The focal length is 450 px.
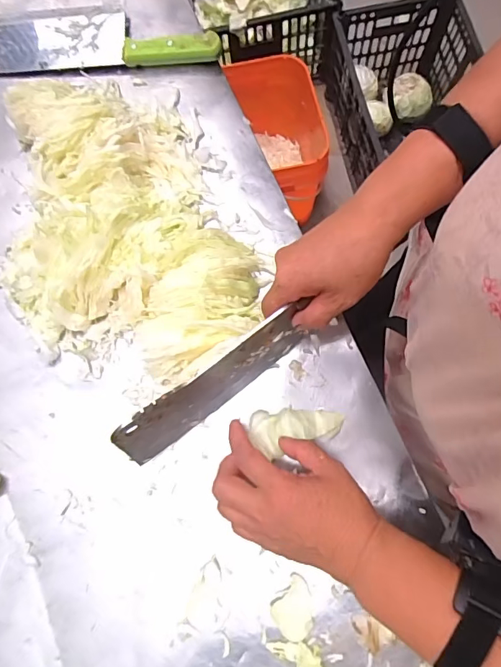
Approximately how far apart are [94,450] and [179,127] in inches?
13.86

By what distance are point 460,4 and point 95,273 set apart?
1.251m

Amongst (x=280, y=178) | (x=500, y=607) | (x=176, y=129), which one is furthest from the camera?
(x=280, y=178)

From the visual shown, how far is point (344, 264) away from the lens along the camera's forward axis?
32.9 centimetres

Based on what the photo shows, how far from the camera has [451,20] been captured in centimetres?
113.2

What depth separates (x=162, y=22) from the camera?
0.547 meters

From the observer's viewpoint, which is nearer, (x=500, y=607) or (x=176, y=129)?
(x=500, y=607)

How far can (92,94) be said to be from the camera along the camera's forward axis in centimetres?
47.2

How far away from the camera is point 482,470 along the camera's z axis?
271 millimetres

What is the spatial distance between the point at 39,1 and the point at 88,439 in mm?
527

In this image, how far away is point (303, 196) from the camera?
107.2 cm

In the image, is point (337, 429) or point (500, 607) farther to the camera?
point (337, 429)

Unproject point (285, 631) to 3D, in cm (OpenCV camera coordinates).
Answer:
(3.1, 25.2, 39.5)

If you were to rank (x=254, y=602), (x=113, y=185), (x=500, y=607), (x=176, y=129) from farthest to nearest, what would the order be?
1. (x=176, y=129)
2. (x=113, y=185)
3. (x=254, y=602)
4. (x=500, y=607)

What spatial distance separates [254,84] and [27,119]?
2.475 feet

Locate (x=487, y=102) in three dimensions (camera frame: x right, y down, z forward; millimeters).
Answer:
(159, -154, 289)

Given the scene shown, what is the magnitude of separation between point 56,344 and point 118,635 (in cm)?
26.8

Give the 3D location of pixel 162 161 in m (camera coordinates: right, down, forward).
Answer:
(-0.093, -0.183, 0.483)

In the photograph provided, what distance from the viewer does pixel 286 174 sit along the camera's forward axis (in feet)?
3.246

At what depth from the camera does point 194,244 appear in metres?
0.430

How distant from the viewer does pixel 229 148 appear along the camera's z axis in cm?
50.0

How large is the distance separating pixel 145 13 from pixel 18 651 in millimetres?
676
